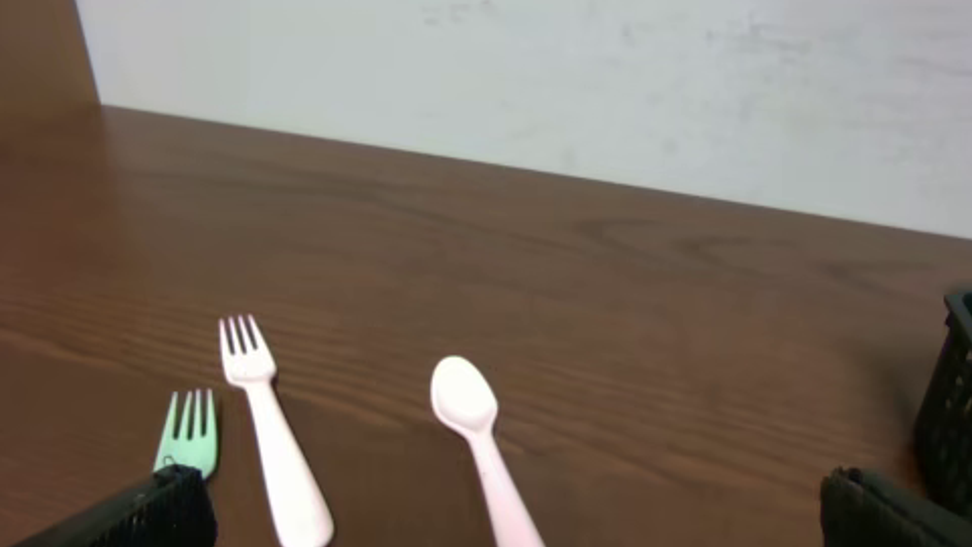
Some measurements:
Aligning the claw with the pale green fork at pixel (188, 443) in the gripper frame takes 6 inches to the left and 5 inches down.
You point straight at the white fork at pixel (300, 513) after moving 3 inches to the left and 6 inches down.
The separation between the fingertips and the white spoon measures 10 inches.
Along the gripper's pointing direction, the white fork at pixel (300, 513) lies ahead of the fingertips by 5 inches.
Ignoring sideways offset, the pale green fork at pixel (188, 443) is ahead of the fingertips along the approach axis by 7 inches.
